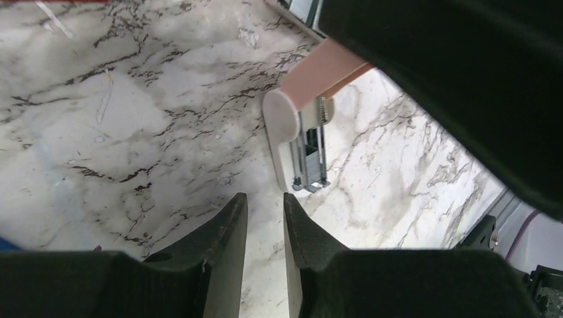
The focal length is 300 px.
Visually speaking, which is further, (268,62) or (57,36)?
(268,62)

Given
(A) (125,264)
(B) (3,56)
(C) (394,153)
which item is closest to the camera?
(A) (125,264)

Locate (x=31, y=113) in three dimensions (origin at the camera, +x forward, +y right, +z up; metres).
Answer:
(0.099, -0.084, 0.015)

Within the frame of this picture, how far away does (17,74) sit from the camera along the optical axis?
0.096 meters

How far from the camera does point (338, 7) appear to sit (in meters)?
0.088

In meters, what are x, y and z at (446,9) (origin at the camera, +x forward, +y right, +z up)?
(0.064, 0.035, 0.032)

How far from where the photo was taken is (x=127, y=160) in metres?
0.120

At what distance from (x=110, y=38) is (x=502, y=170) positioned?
127 millimetres

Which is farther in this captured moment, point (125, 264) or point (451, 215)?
point (451, 215)

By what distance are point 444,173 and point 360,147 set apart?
146 millimetres

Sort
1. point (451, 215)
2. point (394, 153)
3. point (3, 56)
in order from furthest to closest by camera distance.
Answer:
point (451, 215) > point (394, 153) > point (3, 56)

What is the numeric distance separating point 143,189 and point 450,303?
12.2 cm

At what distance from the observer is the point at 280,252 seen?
7.17 inches

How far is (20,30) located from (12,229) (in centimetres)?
6.6

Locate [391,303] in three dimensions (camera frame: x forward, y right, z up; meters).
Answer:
(0.031, 0.011, -0.015)

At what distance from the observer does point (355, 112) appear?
0.665ft

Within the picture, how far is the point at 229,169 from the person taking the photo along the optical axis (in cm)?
15.0

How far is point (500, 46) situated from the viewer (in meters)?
0.057

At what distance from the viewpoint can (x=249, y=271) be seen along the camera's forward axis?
0.169 m

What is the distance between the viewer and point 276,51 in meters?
0.156

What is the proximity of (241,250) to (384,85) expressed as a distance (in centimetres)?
15.9

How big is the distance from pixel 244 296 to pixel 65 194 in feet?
0.351

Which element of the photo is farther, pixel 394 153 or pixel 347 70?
pixel 394 153
